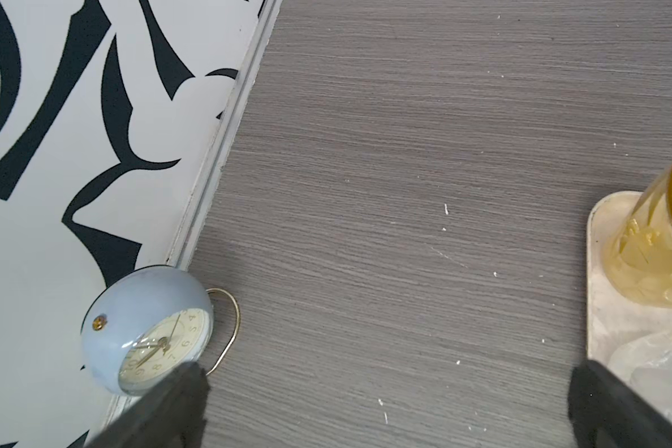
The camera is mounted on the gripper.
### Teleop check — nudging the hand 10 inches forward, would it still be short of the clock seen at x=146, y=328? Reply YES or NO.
NO

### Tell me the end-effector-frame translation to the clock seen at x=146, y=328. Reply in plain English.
The fingertips will meet the clock seen at x=146, y=328 after a gripper-frame move of 165 millimetres to the left, 125 millimetres down and 129 millimetres forward.

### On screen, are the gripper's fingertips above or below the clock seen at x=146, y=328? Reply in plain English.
In the image, the gripper's fingertips are below the clock seen at x=146, y=328.

